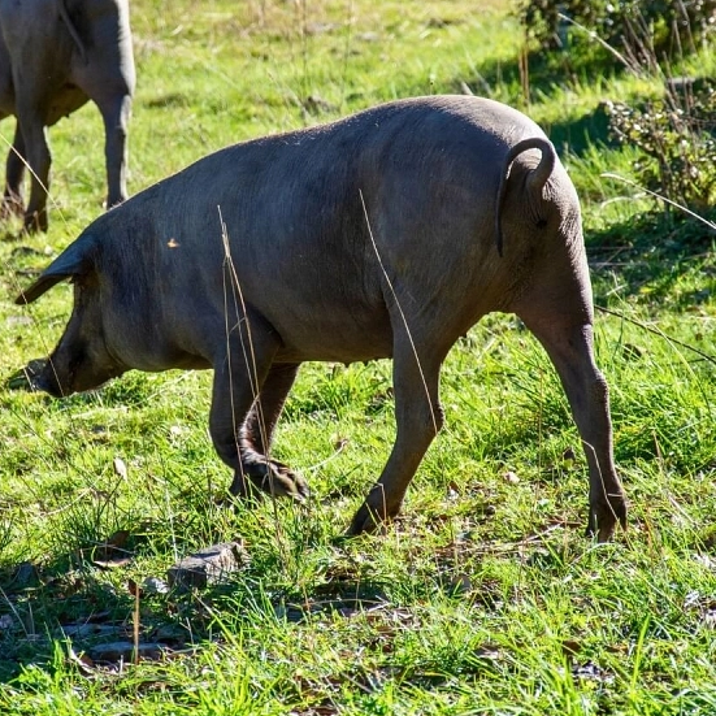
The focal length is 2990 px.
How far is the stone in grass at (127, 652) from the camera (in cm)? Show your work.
Edges: (85, 654), (169, 647)
Physical span: about 22.6 cm
Span in the image = sqrt((169 - 85)^2 + (654 - 647)^2) = 84 px
Distance from the camera = focal length * physical span / span in the image = 2990 * 22.6 / 84 = 804.5 cm
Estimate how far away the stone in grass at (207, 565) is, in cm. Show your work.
Edges: (168, 582), (245, 552)
Physical span: about 23.8 cm
Span in the image = sqrt((245 - 168)^2 + (582 - 552)^2) = 83 px
Distance from the camera = focal length * physical span / span in the image = 2990 * 23.8 / 83 = 857.4 cm
